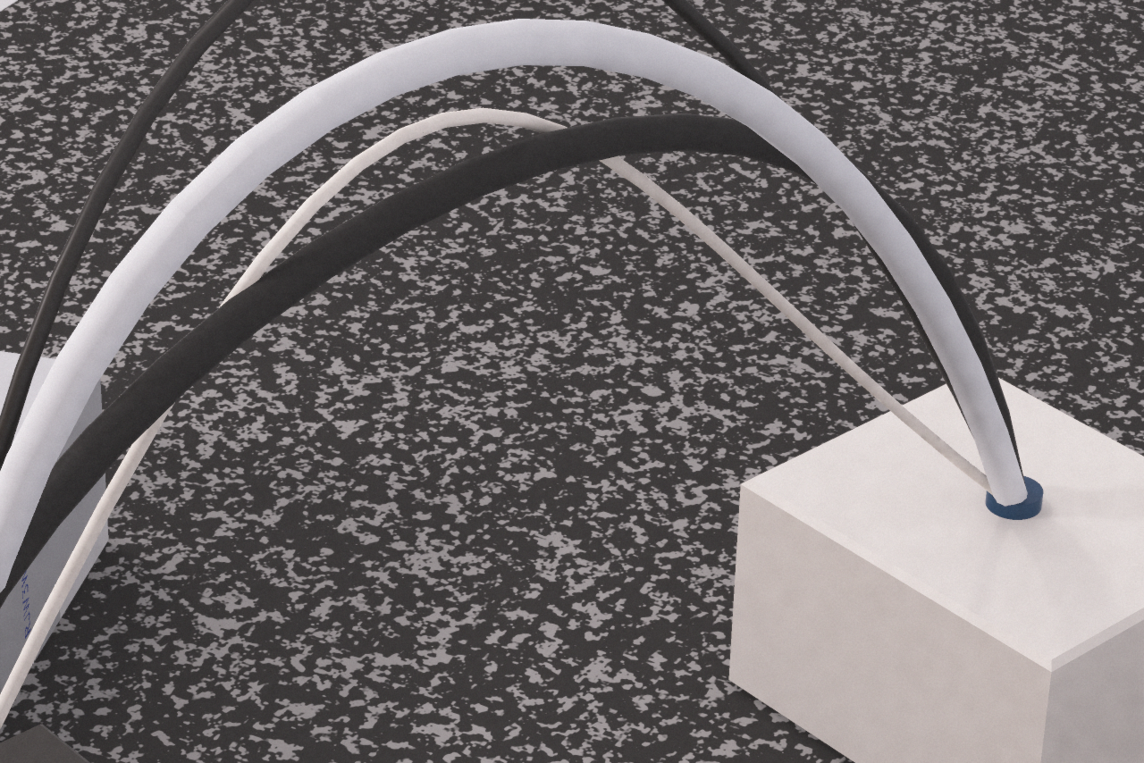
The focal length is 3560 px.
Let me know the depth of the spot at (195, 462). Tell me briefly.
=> About 45.0 in from the camera.
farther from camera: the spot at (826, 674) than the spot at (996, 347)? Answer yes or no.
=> no
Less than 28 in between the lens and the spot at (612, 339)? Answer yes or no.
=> no
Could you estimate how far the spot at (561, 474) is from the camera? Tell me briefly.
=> Estimated at 45.0 in.
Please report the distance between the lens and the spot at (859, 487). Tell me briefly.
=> Close to 39.7 in.
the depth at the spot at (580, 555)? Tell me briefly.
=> I'd say 43.4 in.
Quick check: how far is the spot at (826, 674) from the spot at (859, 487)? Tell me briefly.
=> About 2.1 in, straight-line.
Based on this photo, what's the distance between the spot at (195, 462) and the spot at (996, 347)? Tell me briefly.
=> roughly 11.0 in
